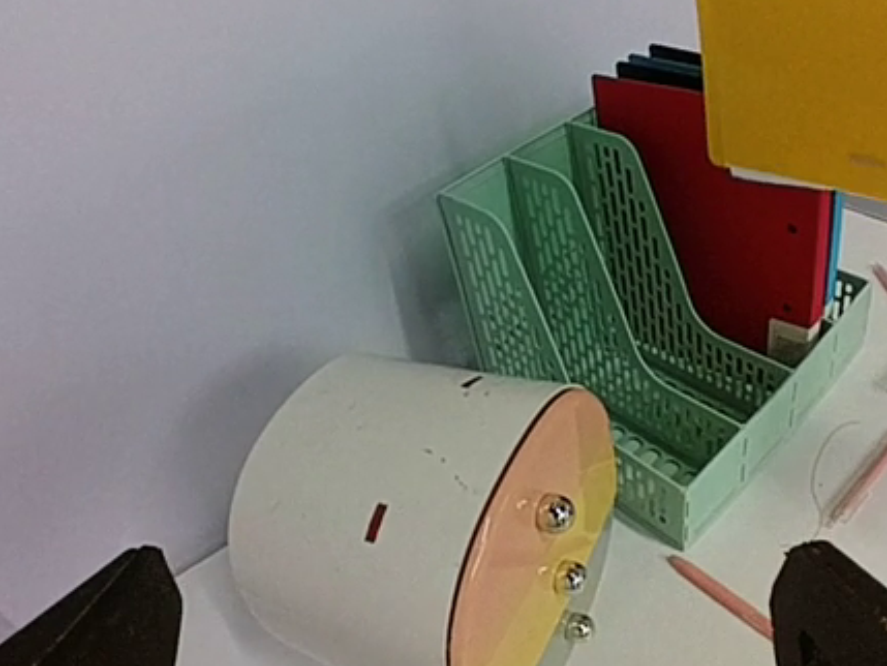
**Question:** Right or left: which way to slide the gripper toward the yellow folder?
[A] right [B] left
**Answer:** [A] right

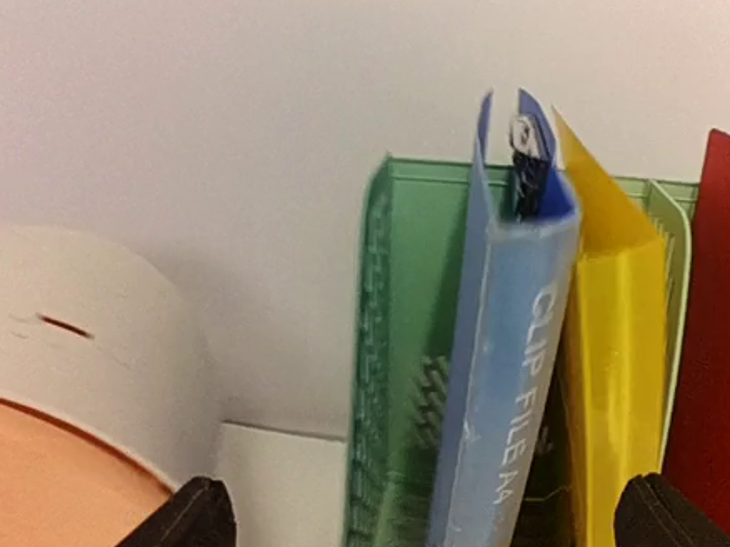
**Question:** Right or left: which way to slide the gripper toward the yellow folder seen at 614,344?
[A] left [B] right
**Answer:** [B] right

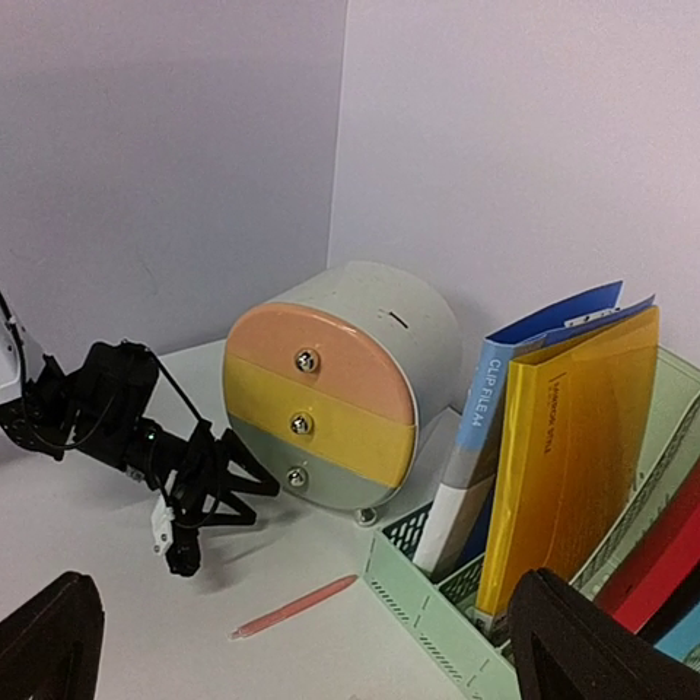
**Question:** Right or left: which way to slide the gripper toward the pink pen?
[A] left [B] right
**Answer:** [B] right

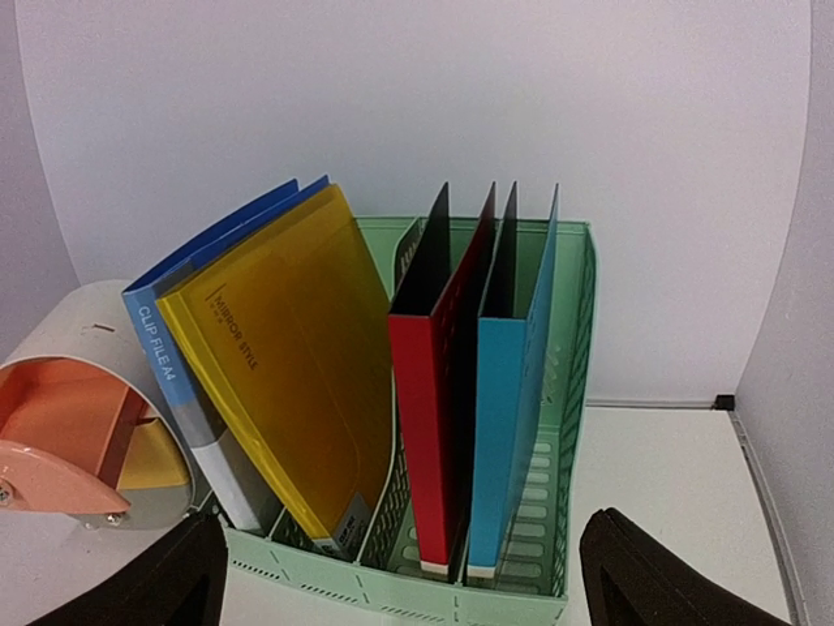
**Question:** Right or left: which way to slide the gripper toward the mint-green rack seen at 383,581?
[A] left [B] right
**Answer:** [A] left

